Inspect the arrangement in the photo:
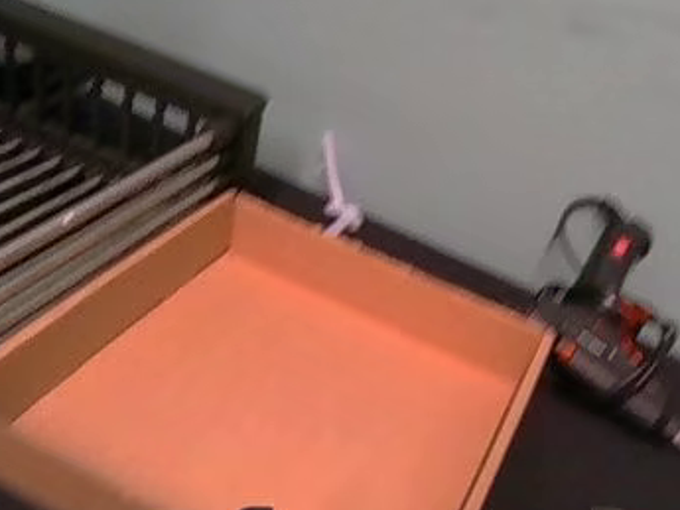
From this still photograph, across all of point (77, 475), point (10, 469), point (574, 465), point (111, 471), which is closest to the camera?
point (77, 475)

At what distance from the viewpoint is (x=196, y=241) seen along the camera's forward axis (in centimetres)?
42.9

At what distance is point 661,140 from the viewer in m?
0.423

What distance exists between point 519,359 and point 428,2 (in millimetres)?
216

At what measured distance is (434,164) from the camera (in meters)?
0.503

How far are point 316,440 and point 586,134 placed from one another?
23.6cm

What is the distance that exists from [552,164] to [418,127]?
8.9cm

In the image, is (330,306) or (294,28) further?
(294,28)

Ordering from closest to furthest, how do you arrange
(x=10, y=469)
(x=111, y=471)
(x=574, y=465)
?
(x=10, y=469) → (x=111, y=471) → (x=574, y=465)

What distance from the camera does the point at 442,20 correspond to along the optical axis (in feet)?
1.514

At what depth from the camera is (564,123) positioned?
1.470ft

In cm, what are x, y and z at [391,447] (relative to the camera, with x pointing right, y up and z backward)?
(2.4, -9.1, -36.0)

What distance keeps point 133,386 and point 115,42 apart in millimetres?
219

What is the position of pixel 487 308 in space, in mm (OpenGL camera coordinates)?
(78, -28, -403)

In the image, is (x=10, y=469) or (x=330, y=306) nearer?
(x=10, y=469)

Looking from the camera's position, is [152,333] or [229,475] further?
[152,333]

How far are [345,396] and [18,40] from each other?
11.74 inches

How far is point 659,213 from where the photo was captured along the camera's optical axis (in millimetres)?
440

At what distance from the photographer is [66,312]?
34.5cm

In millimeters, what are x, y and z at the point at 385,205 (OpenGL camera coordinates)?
(32, 33, -534)

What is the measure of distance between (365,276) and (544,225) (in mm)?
128

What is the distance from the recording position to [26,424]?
0.339 metres

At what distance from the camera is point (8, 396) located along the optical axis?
329 millimetres
